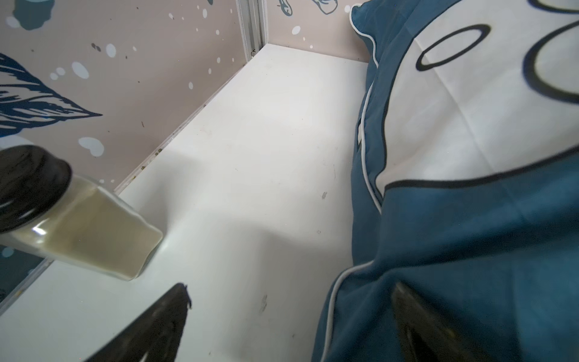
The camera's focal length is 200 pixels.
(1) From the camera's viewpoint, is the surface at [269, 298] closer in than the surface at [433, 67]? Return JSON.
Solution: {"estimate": false}
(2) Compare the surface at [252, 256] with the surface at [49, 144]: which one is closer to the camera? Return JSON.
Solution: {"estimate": "surface at [252, 256]"}
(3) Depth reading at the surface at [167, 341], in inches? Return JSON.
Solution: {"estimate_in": 3.2}
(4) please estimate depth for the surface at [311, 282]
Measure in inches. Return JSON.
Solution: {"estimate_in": 6.5}
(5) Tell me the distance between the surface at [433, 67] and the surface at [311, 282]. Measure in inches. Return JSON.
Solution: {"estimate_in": 6.7}
